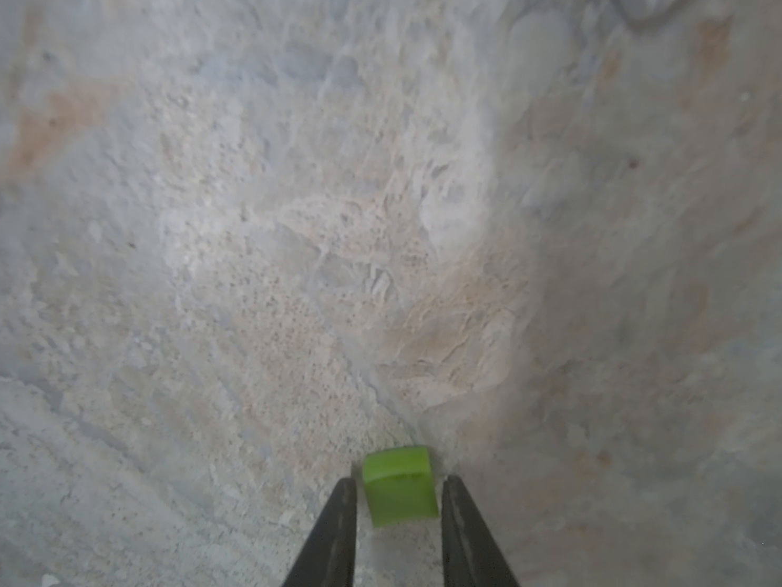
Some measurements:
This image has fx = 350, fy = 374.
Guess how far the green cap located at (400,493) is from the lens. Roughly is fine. 9 cm
